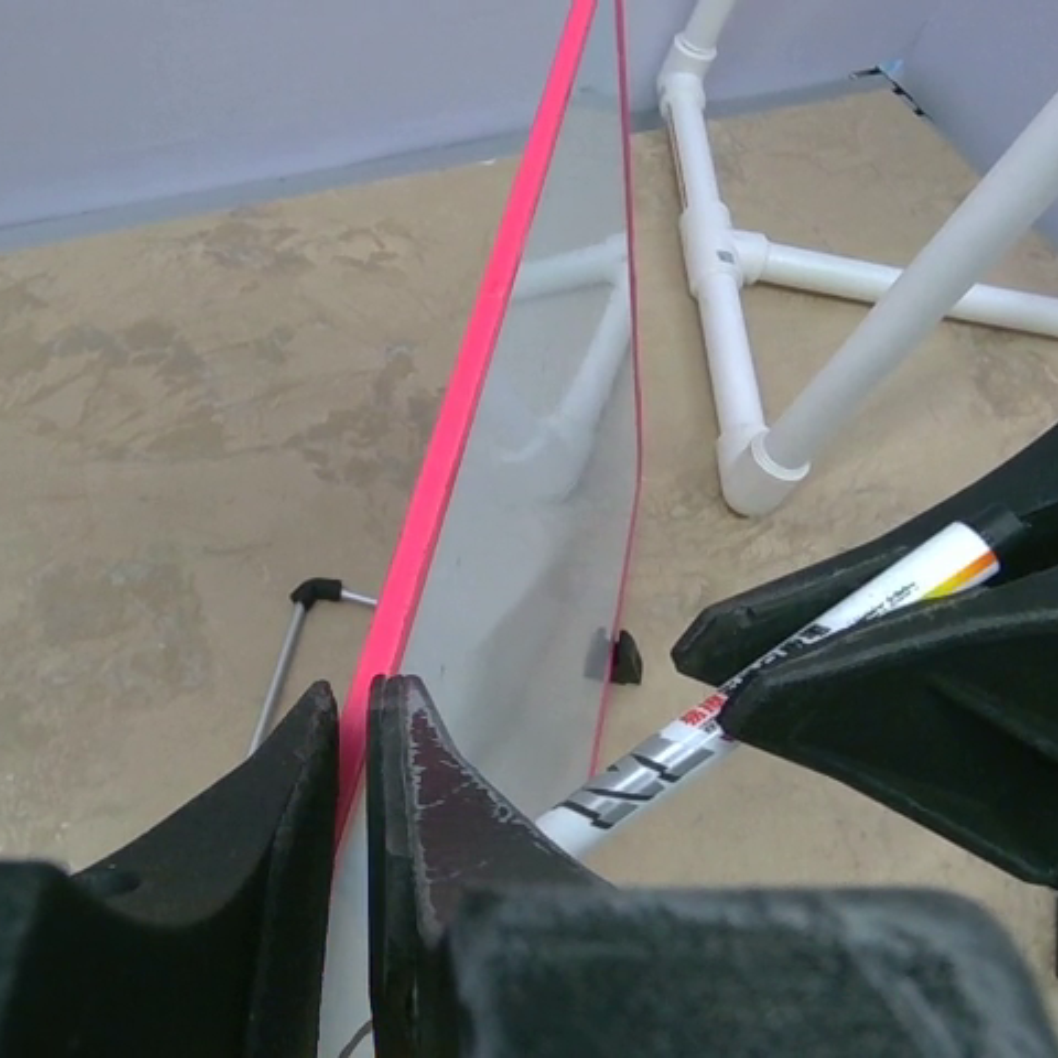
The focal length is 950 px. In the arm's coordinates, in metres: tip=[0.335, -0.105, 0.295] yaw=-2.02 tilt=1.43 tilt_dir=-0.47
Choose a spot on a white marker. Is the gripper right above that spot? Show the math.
White marker: pixel (946, 563)
Where the gripper would land: (289, 976)
Error right in the image ≈ 0.095 m
Error up in the image ≈ 0.022 m
Image right, in the arm's axes = (cos(yaw), sin(yaw)) = (cos(-2.02), sin(-2.02)) = (-0.434, -0.901)
Image up, in the arm's axes = (-sin(yaw), cos(yaw)) = (0.901, -0.434)
Move = error right × image right + error up × image up = 0.095 × (-0.434, -0.901) + 0.022 × (0.901, -0.434) = (-0.021, -0.095) m
Goal = tip + move = (0.335, -0.105) + (-0.021, -0.095) = (0.314, -0.200) m
Distance to move = √((-0.021)² + (-0.095)²) = 0.097 m
Lined up (within 0.02 m)? 0.097 ≥ 0.02, so no
